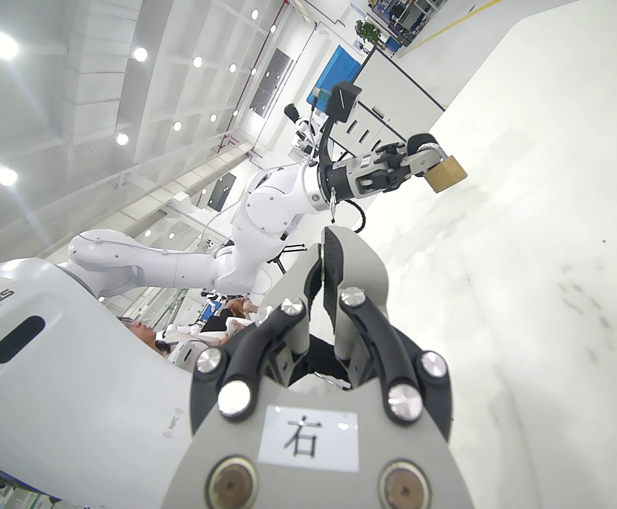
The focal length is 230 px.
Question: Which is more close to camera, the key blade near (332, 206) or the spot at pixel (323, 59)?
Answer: The key blade near (332, 206) is the nearer one.

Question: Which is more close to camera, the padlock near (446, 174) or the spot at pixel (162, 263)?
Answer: The padlock near (446, 174) is the nearer one.

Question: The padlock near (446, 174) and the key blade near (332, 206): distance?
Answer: My estimate is 14.8 centimetres.

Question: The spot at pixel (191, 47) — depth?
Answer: The spot at pixel (191, 47) sits about 353.6 centimetres away.

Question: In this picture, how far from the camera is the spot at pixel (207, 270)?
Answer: The spot at pixel (207, 270) sits about 50.1 centimetres away.

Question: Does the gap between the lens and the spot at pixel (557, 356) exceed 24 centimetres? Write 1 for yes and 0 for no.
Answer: 0

